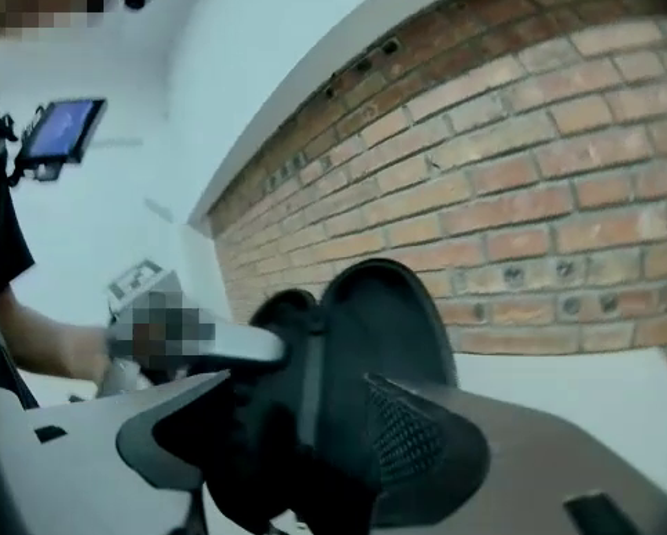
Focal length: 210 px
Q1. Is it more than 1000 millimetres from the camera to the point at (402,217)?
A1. No.

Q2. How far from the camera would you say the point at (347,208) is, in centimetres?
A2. 52.4 centimetres.

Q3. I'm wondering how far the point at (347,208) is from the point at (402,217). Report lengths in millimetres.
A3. 146 millimetres.

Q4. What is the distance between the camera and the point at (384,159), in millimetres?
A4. 435 millimetres.

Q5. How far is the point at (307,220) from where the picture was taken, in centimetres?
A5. 62.2 centimetres.

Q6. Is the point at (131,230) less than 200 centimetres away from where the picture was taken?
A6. Yes.

